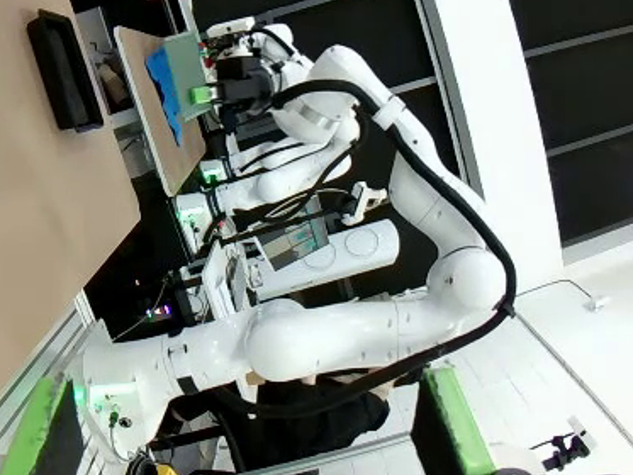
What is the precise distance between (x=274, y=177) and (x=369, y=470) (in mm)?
2466

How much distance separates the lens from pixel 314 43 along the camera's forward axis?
15.482ft

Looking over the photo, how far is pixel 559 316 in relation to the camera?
4534mm

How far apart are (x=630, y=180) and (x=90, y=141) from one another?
533.9 cm

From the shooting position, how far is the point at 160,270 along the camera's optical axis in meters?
2.00

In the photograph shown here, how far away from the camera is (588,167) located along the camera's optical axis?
5074mm

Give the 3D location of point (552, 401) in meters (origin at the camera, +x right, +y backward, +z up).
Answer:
(1.503, -3.618, -1.032)

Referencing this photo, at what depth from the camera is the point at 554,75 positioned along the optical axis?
4814mm

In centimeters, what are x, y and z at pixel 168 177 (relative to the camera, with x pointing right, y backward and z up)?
(-48.6, -198.5, 19.9)

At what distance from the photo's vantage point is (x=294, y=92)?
1030mm

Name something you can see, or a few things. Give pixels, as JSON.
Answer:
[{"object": "PCB", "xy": [167, 90]}]

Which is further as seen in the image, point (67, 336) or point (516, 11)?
point (516, 11)

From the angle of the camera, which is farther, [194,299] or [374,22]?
[374,22]

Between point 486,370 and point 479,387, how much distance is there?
7.51 inches

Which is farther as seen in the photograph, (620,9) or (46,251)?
(620,9)

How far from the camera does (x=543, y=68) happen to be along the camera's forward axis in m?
4.79

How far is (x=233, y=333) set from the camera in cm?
100.7

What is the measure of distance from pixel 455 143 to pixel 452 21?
1025 millimetres
